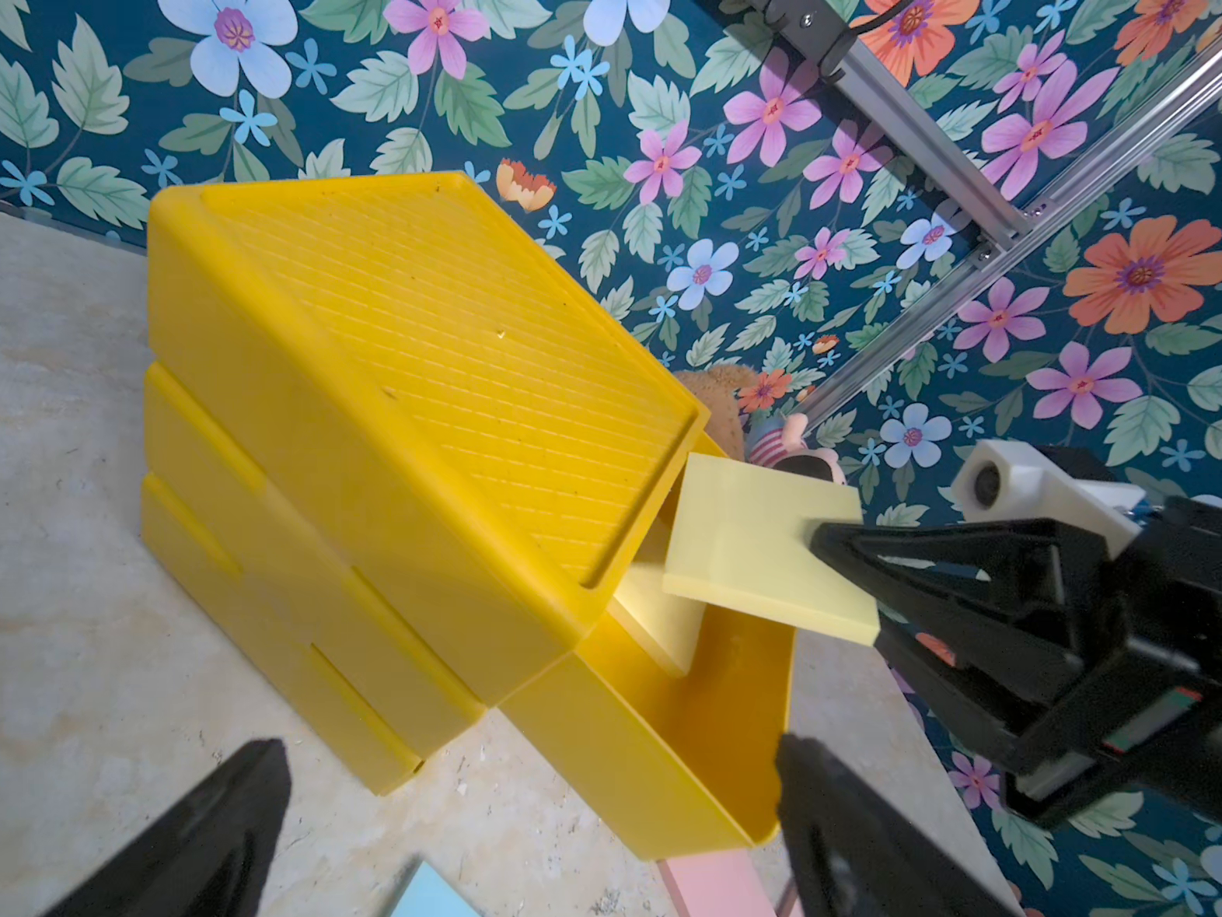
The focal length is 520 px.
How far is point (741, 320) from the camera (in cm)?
70.5
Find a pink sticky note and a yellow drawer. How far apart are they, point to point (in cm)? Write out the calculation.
Pink sticky note: at (713, 883), depth ≈ 38.3 cm
Yellow drawer: at (298, 575), depth ≈ 22.8 cm
Offset in the image plane ≈ 33.7 cm
Depth offset = 38.3 - 22.8 = 15.5 cm
Total distance = sqrt(offset in the image plane^2 + depth offset^2) = sqrt(33.7^2 + 15.5^2) = 37.1 cm
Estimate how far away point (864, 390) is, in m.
0.82
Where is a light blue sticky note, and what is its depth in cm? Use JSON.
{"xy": [438, 905], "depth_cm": 28.5}
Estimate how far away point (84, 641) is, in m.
0.28
